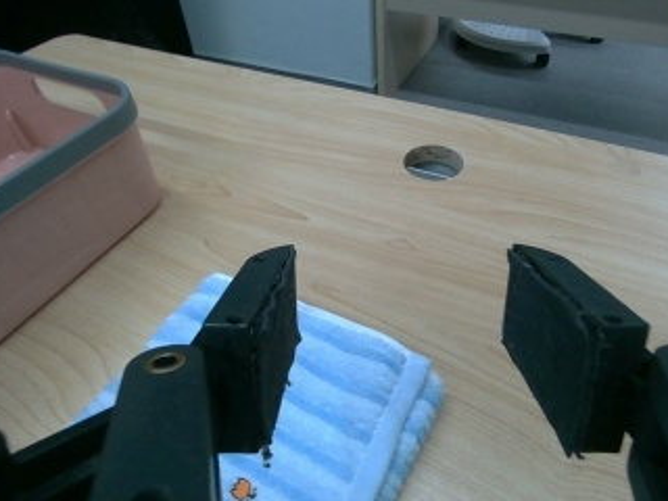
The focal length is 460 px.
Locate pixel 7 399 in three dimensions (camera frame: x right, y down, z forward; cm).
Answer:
(-17.9, 8.2, 26.0)

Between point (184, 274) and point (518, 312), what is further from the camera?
point (184, 274)

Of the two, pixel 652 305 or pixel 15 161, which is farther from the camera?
pixel 15 161

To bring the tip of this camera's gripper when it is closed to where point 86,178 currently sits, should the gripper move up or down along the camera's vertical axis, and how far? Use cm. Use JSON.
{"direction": "up", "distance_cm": 5.1}

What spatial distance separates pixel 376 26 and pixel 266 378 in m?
1.469

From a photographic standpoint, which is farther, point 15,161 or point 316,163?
point 15,161

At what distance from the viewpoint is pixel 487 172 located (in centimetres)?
35.9

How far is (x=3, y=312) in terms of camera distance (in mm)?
278

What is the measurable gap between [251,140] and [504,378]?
0.971ft

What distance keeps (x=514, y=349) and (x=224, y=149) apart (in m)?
0.362

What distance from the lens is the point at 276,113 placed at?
44.6cm

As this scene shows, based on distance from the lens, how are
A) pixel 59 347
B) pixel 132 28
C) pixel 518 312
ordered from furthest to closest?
pixel 132 28 → pixel 59 347 → pixel 518 312

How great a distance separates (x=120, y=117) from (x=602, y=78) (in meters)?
1.749

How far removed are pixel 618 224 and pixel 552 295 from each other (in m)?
0.284

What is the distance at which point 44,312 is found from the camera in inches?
11.84

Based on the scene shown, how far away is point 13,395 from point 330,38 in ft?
4.610

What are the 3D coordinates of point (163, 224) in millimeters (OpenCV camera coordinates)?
(-127, -20, 349)

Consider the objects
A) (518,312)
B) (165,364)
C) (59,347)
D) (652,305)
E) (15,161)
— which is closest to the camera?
(165,364)

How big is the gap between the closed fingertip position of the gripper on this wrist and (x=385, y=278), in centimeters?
18.3

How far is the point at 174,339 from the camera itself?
258 millimetres

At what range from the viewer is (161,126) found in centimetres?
44.8

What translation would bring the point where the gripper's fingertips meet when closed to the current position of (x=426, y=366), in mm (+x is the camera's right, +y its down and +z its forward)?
(30, 52, 113)

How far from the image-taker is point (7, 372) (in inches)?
10.71

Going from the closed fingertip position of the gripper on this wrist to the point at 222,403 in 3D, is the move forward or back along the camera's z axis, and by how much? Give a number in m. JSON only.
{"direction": "back", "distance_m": 0.038}

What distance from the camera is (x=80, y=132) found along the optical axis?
27.8 centimetres

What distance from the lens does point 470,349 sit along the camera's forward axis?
0.830 feet

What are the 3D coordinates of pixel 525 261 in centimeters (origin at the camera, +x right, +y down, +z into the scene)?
(3.9, 0.2, 9.1)
